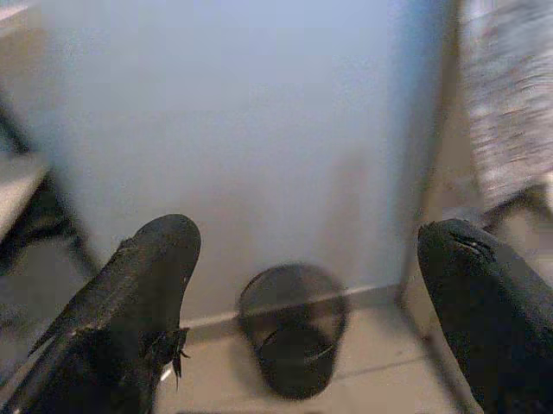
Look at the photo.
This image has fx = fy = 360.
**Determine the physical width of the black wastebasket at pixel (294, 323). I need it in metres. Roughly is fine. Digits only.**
0.24

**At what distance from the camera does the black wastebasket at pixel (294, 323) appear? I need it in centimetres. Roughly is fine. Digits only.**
95

